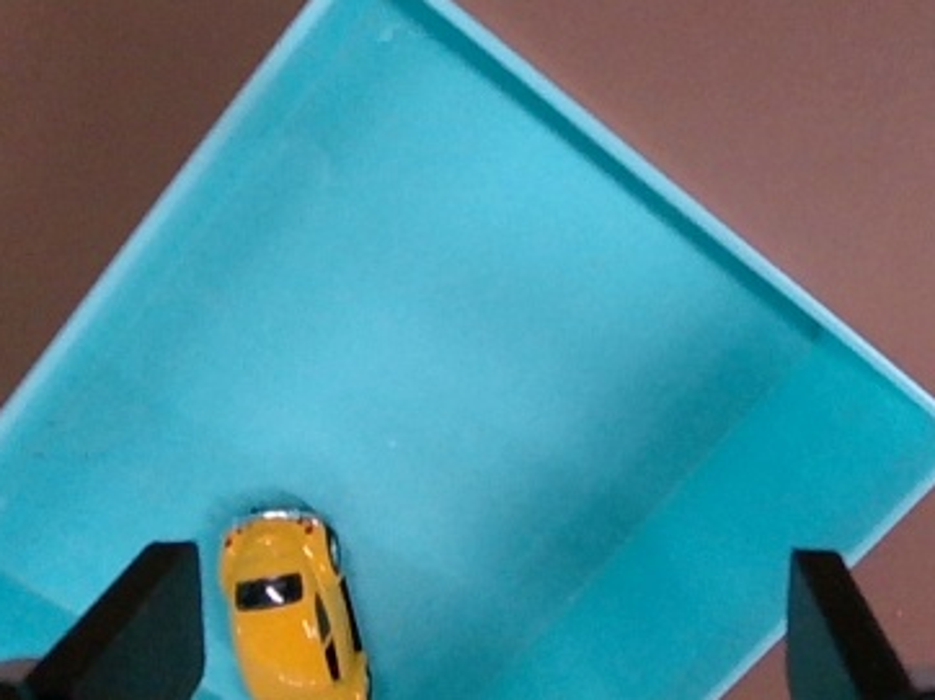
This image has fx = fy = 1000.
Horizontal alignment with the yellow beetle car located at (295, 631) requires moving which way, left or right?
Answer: left
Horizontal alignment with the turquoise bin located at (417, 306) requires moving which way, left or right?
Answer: left
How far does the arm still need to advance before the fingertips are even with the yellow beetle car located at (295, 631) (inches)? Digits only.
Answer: 8.1
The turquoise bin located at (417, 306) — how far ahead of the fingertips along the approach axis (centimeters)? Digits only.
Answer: 22.5
